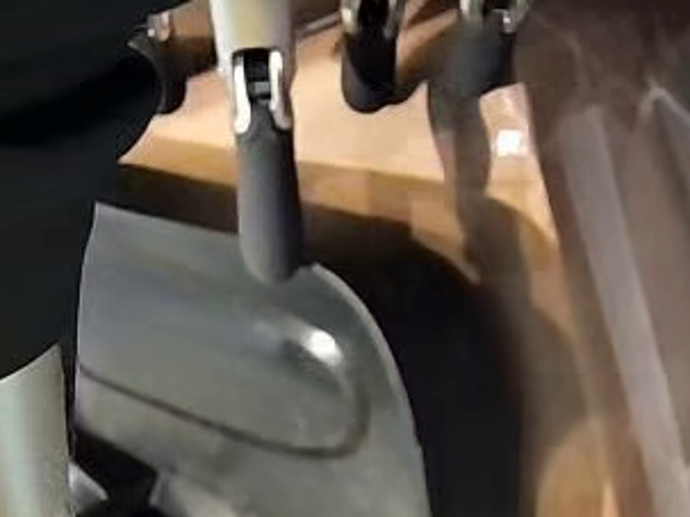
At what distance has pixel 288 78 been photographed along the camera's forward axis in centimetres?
13.8

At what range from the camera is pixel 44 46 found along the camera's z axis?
0.05 meters

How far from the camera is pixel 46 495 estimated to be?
3.28 inches

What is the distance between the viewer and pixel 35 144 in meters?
0.06

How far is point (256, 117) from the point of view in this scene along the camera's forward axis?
13.9 centimetres

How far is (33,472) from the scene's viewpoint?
0.08 meters

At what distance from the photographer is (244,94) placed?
0.14 metres

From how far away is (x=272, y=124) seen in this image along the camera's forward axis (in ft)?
0.46

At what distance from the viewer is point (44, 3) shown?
0.05m
